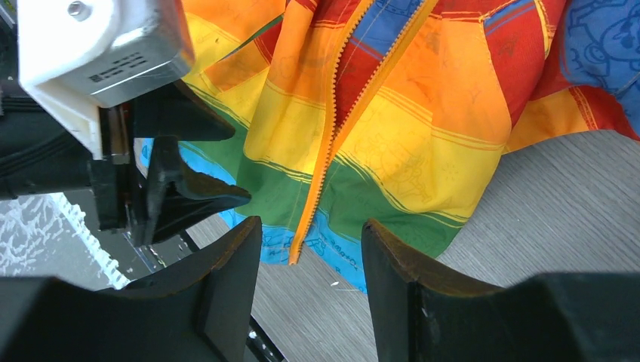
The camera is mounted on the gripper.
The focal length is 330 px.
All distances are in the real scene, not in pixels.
How far do you reckon the spot at <408, 29> is from the spot at <468, 293>? 0.189 m
between the spot at <338, 315> and the spot at <361, 166> which is further from camera the spot at <338, 315>
Quick one: depth of the spot at <68, 101>? 0.113 m
Does the spot at <560, 213> fall at a range of less than 0.1 m from the camera? Write 1 for yes and 0 for no. 0
